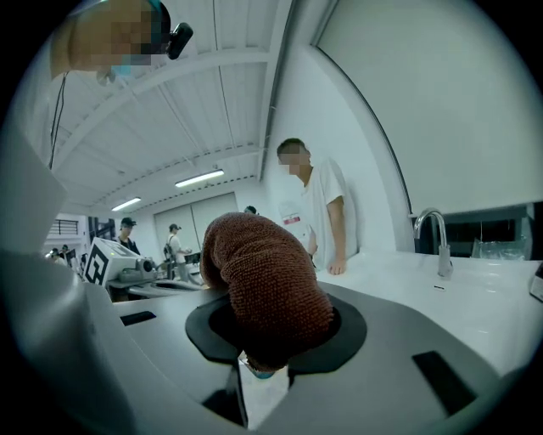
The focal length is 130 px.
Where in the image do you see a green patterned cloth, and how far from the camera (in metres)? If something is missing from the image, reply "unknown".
unknown

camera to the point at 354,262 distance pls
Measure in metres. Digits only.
0.640

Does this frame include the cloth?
Yes

